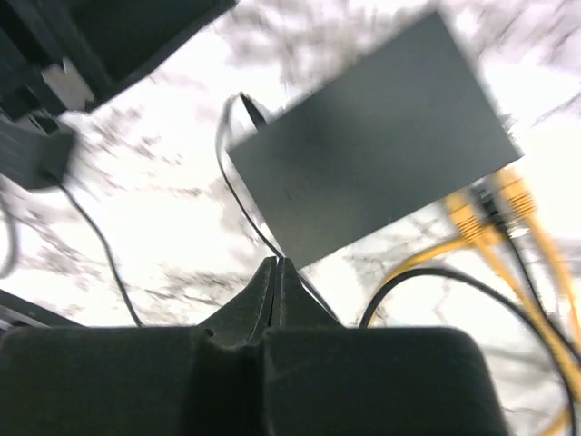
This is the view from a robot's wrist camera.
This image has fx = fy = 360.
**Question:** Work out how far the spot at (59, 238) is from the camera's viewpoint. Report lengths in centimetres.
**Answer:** 35.0

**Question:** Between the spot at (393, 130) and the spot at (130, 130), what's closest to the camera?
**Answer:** spot at (393, 130)

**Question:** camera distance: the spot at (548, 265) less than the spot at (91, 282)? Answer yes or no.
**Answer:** yes

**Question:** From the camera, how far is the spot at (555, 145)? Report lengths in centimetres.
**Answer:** 21.4

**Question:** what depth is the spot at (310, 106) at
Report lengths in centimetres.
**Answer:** 22.8

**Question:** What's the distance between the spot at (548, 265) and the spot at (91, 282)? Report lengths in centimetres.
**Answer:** 38.5

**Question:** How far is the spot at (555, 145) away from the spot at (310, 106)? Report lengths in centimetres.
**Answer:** 15.1

